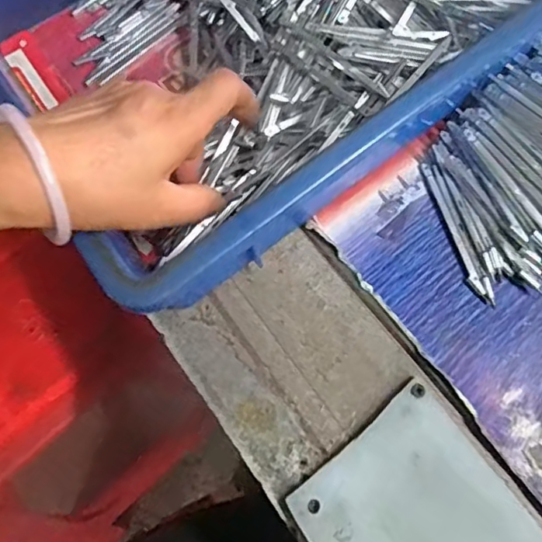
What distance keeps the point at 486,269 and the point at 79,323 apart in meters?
0.359

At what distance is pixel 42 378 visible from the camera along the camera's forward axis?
0.514 metres

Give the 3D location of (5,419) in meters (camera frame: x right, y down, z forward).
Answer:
(-0.217, 0.119, 0.508)

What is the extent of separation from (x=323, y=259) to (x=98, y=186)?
146mm

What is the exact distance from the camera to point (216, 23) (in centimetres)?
38.5

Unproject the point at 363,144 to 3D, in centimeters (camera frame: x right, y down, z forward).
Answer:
(4.8, -6.7, 28.3)

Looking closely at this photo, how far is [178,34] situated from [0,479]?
42.4 centimetres

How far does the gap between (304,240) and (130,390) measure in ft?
1.726

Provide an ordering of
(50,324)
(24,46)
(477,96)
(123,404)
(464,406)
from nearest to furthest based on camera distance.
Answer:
1. (464,406)
2. (477,96)
3. (24,46)
4. (50,324)
5. (123,404)

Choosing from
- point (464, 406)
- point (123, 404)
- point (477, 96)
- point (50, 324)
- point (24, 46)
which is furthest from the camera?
point (123, 404)

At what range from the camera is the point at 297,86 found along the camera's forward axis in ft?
1.099

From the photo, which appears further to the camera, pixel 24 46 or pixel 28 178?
pixel 24 46

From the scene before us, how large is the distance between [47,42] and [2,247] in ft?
0.720

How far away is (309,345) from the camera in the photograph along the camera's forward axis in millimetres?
328

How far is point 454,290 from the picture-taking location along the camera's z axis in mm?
327

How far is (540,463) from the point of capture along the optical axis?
292mm

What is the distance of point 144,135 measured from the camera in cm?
25.6

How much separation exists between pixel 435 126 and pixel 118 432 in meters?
0.610

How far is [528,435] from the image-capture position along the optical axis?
0.975 feet

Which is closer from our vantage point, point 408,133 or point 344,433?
point 344,433

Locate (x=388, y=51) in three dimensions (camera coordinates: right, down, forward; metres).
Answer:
(0.074, -0.138, 0.331)

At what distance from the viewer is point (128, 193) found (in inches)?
10.28

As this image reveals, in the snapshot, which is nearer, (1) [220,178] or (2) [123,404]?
(1) [220,178]
